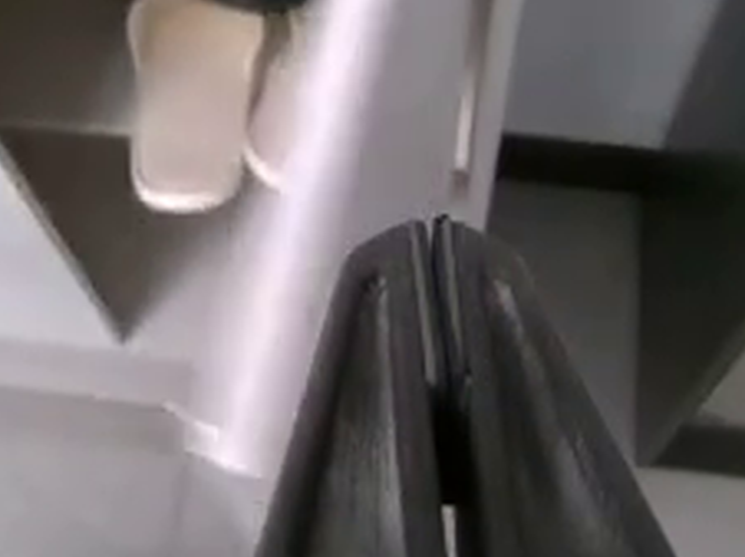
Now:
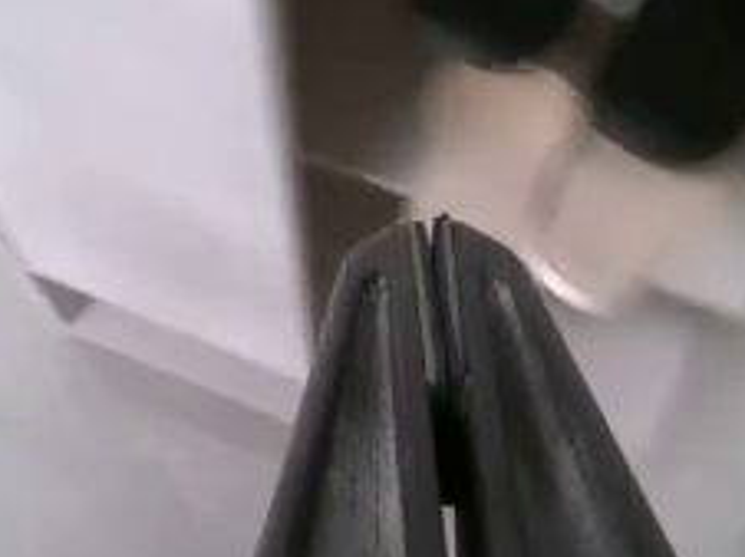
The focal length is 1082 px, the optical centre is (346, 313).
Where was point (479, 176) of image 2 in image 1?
[186, 103]
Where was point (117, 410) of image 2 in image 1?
out of view
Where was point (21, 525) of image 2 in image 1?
out of view
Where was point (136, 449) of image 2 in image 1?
out of view
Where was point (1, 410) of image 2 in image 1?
out of view
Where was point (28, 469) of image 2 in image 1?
out of view
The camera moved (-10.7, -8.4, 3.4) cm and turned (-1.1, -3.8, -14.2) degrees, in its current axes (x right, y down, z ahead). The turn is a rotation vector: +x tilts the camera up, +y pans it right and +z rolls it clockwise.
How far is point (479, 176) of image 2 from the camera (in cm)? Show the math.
In image 1: (186, 103)
Lens distortion: small
Corrected for the turn = (186, 103) rotated by (1.1, 3.8, 14.2) degrees = (316, 59)
Disparity in x = 316 − 479 = -163 px
Pixels from centre = 316 − 346 = -30 px
Depth = (focal length × move right − pixels from centre × move ahead) / disparity = (1082 × (-10.7) − (-30) × 3.4) / (-163) = (-11577.4 − (-102)) / (-163) = -11475.4 / (-163) = 70.4 cm
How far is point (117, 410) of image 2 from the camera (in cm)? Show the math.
In image 1: out of view, so can't triangulate
Depth ≈ 107.7 cm
